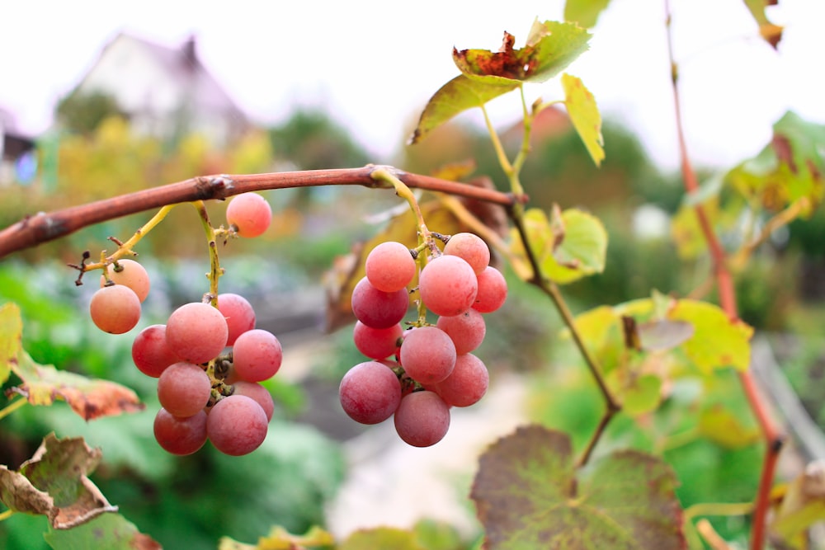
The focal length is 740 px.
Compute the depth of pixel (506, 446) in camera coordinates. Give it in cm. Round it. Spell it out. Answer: thirty-two centimetres
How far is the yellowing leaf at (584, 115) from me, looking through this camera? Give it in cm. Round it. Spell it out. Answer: twenty-seven centimetres
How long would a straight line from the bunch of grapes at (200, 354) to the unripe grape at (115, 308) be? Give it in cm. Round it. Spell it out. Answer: three centimetres
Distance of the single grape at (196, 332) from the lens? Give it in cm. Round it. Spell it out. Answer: twenty-one centimetres
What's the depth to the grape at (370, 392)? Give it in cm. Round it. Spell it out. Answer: twenty-three centimetres
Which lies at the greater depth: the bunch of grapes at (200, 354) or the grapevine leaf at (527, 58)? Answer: the grapevine leaf
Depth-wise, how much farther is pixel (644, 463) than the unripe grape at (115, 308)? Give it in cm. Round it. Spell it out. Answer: ten centimetres
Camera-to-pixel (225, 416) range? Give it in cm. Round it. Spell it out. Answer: twenty-two centimetres
